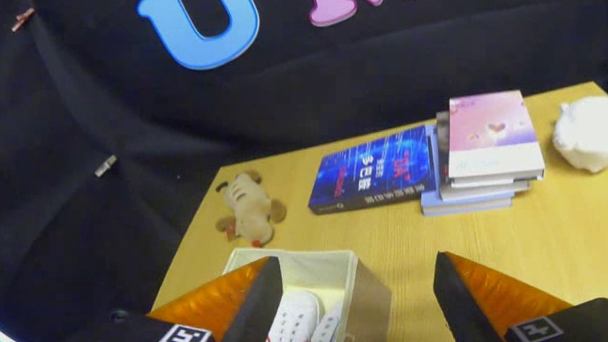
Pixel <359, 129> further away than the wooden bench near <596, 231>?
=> yes
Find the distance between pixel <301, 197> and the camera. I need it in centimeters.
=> 73.3 centimeters
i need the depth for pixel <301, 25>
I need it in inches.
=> 26.4 inches
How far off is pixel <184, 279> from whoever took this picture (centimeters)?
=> 69.0 centimeters
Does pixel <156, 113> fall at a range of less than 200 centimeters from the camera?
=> yes
